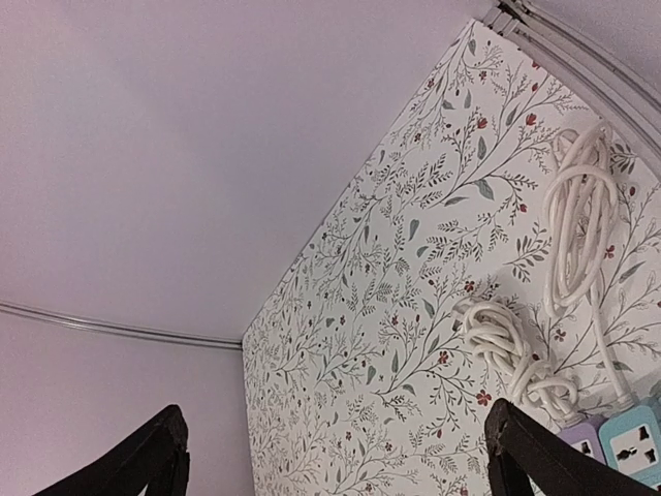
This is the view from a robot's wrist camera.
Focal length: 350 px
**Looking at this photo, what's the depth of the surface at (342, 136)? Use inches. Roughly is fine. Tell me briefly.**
Seen from the camera, the surface at (342, 136) lies at a depth of 23 in.

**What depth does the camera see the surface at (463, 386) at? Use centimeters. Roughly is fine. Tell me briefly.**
In this image, the depth of the surface at (463, 386) is roughly 36 cm.

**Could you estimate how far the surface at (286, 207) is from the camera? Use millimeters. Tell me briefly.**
The surface at (286, 207) lies at roughly 697 mm from the camera.

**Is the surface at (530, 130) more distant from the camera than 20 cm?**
Yes.

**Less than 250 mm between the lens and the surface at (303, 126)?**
No.

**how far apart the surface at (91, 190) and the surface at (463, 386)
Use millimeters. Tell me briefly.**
The distance from the surface at (91, 190) to the surface at (463, 386) is 695 mm.

